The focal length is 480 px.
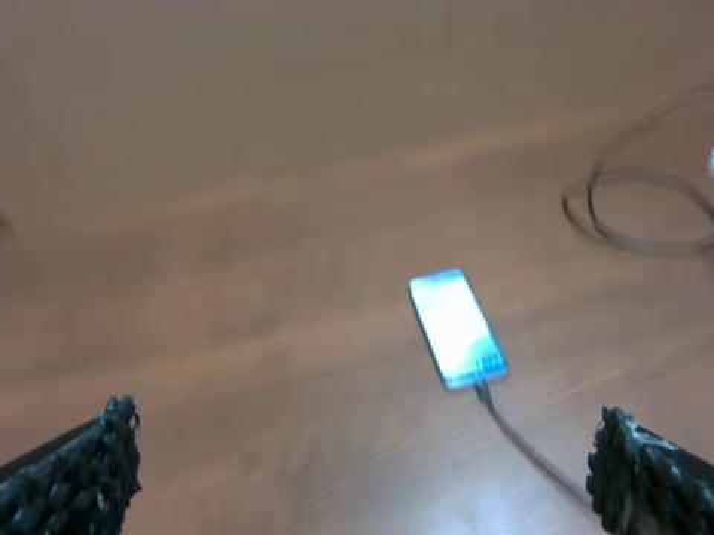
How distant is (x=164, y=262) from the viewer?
2.501 feet

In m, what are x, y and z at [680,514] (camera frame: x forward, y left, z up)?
(0.070, -0.049, -0.037)

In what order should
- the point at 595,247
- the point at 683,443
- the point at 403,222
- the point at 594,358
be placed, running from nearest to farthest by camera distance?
the point at 683,443 → the point at 594,358 → the point at 595,247 → the point at 403,222

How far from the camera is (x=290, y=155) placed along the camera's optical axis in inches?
34.71

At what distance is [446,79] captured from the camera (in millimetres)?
842

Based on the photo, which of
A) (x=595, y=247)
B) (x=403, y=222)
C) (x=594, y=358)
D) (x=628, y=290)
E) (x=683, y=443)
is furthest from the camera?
(x=403, y=222)

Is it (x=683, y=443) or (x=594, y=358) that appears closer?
(x=683, y=443)

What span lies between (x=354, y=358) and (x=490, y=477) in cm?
20.1

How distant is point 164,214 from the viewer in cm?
85.5

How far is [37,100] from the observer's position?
2.450 ft

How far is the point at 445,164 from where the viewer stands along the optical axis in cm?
85.9

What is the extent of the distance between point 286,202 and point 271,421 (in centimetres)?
41.1

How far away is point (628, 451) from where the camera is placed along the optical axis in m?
0.08

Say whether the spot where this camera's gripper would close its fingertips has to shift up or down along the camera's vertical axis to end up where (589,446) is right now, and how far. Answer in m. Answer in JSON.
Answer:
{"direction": "down", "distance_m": 0.143}

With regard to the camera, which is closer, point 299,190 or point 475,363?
point 475,363

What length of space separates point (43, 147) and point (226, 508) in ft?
2.16

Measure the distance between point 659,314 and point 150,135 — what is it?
79.9 centimetres

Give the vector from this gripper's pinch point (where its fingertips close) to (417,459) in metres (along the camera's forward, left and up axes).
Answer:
(0.388, -0.059, -0.160)

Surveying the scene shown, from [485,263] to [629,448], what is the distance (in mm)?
599

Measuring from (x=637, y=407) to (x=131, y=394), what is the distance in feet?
1.88

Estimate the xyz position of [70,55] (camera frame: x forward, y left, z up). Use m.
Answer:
(0.716, 0.421, 0.312)

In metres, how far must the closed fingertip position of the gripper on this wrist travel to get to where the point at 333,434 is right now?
0.45

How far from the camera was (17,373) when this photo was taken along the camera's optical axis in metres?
0.64

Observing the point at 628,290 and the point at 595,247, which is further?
the point at 595,247

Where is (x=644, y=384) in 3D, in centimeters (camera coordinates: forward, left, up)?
(50.7, -30.9, -12.5)

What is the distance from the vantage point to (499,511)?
0.44 meters

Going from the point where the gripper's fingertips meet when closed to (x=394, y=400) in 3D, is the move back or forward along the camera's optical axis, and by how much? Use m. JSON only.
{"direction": "forward", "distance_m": 0.440}
